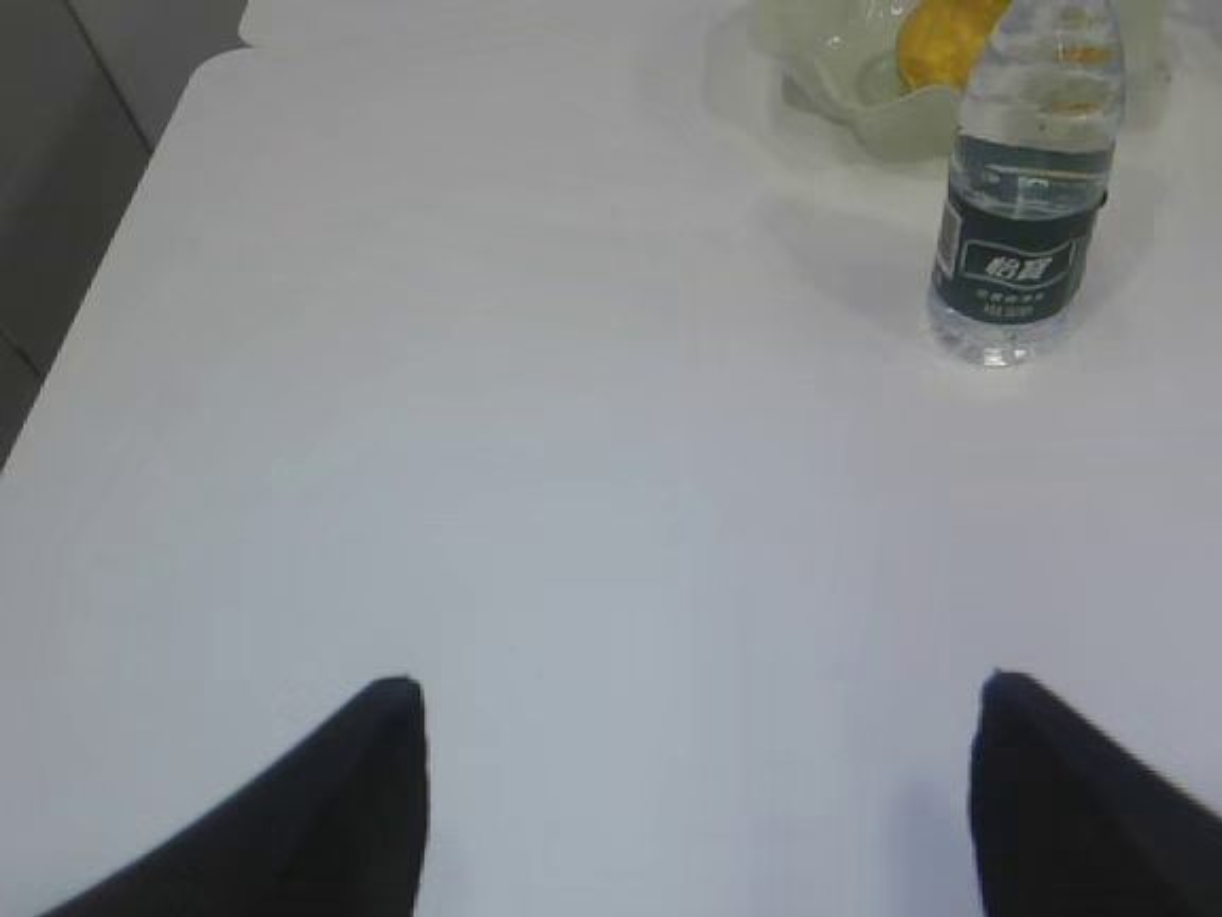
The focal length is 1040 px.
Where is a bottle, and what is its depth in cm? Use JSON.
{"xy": [1040, 126], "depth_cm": 35.5}
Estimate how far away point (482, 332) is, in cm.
47.2
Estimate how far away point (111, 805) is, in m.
0.346
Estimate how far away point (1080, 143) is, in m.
0.355
